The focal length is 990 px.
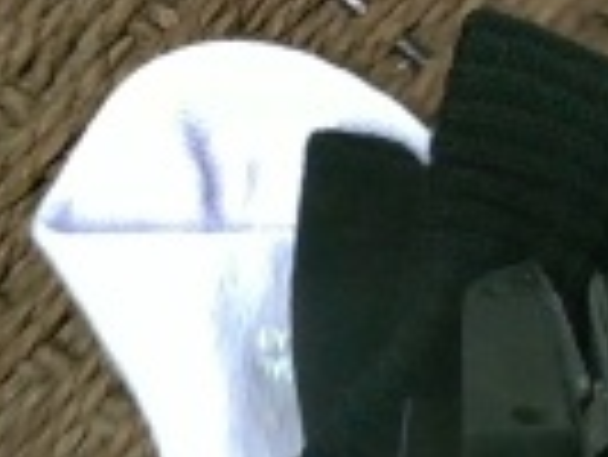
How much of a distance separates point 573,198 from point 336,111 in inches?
1.81

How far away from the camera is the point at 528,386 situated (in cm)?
8.3

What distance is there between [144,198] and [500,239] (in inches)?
2.23

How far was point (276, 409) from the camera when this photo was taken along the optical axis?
13.9 centimetres

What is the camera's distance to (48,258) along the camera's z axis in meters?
0.159

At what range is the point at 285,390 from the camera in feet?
0.449

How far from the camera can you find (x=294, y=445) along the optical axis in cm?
13.7

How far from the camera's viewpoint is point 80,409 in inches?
6.35

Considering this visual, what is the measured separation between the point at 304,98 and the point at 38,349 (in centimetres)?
5.7

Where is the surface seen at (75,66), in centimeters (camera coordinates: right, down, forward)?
(-3.3, -2.4, 15.6)

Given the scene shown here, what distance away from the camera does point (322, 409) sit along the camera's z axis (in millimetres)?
126

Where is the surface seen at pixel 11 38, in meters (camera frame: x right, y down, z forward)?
(-0.042, -0.028, 0.157)

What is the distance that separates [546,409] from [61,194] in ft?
0.302

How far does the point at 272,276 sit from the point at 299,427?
0.022 meters

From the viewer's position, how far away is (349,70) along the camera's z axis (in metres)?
0.153

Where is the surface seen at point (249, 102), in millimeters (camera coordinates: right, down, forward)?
(-7, -18, 148)

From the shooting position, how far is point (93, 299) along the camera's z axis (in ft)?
0.485
